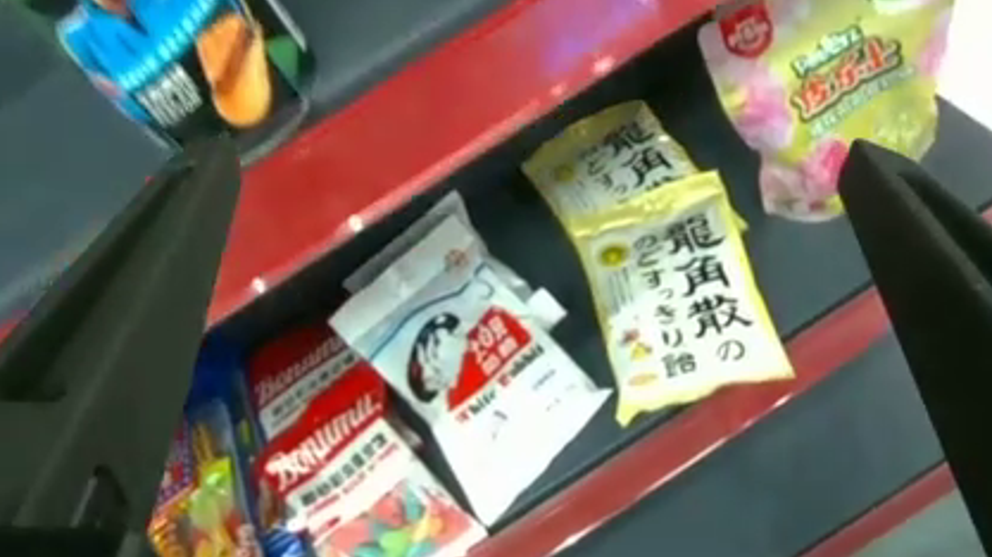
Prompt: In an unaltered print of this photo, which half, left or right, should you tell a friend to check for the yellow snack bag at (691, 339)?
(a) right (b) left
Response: a

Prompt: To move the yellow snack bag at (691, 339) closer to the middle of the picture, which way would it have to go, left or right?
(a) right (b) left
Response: b

